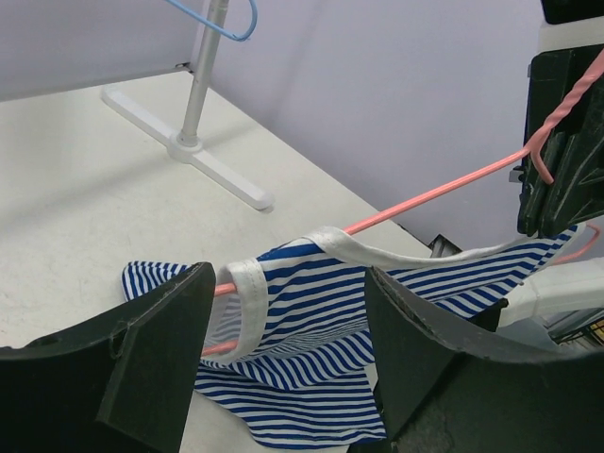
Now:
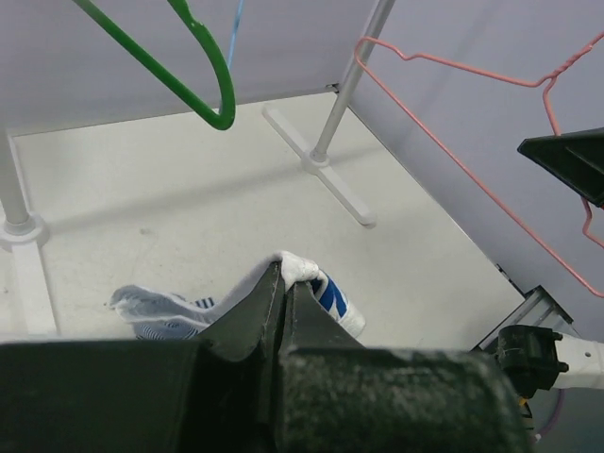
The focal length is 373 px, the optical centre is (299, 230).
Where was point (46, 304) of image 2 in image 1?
out of view
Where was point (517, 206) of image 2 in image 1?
[405, 161]
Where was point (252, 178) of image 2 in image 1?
[107, 179]
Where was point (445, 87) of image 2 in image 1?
[311, 48]
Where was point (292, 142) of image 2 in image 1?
[150, 128]
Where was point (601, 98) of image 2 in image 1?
[461, 39]
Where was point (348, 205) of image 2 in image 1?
[238, 190]
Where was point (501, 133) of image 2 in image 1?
[376, 89]
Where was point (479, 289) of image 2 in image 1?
[393, 251]
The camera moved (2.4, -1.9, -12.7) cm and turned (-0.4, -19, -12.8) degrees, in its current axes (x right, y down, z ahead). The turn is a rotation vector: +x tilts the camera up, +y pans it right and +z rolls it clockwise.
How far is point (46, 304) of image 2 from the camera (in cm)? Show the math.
Match in image 1: out of view, so can't triangulate
Depth: about 47.0 cm
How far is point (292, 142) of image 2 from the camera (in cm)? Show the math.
Match in image 1: (150, 128)
Lens distortion: small
Corrected for the turn = (150, 128) rotated by (0.4, 19, 12.8) degrees = (304, 116)
Disparity in y = 116 - 142 = -26 px
Pixels from centre = 116 - 230 = -114 px
Depth = (focal length * move down - pixels from centre * move ahead) / disparity = (373 * (-1.9) - (-114) * (-12.7)) / (-26) = (-708.7 - 1447.8) / (-26) = -2156.5 / (-26) = 82.9 cm
